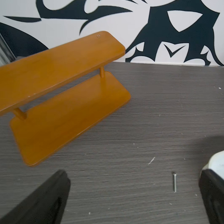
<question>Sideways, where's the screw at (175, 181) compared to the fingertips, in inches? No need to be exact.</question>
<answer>4 in right</answer>
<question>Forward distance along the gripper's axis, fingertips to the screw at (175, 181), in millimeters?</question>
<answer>142 mm</answer>
